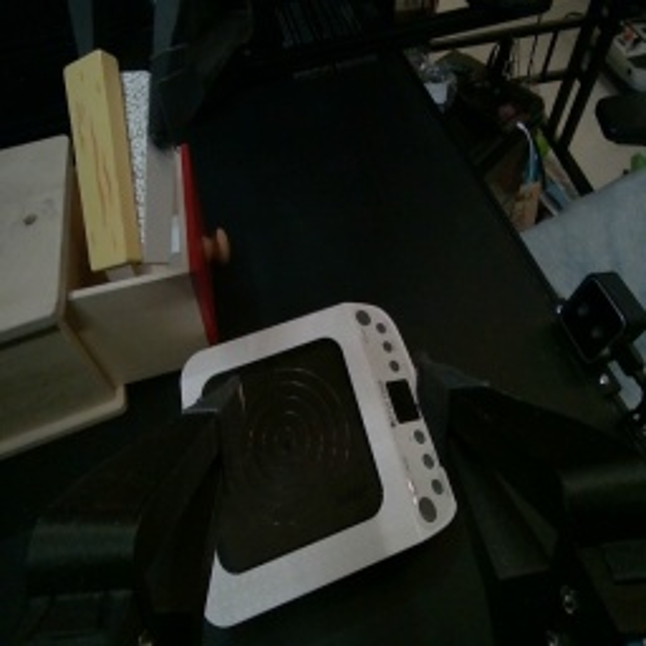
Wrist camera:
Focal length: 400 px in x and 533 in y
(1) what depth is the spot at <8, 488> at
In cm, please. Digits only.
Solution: 31.0
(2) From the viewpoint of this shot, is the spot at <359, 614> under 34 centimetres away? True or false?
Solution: true
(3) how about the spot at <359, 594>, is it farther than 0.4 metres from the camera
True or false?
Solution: false
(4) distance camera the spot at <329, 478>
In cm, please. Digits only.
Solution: 26.6
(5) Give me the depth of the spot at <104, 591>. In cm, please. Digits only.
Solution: 6.1
